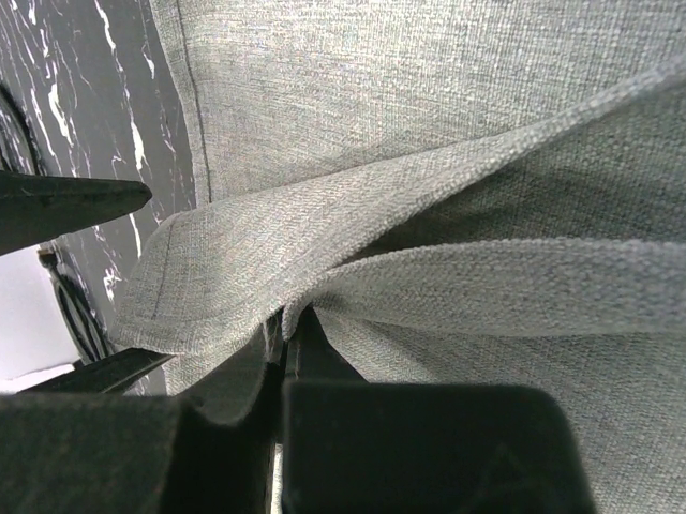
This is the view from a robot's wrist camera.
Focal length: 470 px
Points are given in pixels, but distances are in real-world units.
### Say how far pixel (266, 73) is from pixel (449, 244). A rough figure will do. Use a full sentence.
distance from pixel (266, 73) to pixel (449, 244) is roughly 8 cm

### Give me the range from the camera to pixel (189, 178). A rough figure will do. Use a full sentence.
Pixel (189, 178) sits 21 cm from the camera.

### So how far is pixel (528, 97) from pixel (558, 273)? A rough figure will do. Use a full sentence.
Pixel (558, 273) lies at a distance from pixel (528, 97) of about 4 cm.

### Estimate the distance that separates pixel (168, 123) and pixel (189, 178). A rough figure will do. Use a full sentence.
The distance from pixel (168, 123) to pixel (189, 178) is 3 cm.

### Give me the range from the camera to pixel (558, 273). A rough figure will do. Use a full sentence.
The estimated depth of pixel (558, 273) from the camera is 10 cm.

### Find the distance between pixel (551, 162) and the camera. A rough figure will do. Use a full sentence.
From where the picture was taken, pixel (551, 162) is about 10 cm away.

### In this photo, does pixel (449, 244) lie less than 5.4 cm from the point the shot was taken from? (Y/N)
N.

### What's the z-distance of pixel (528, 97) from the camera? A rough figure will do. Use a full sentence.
In this image, the depth of pixel (528, 97) is roughly 10 cm.

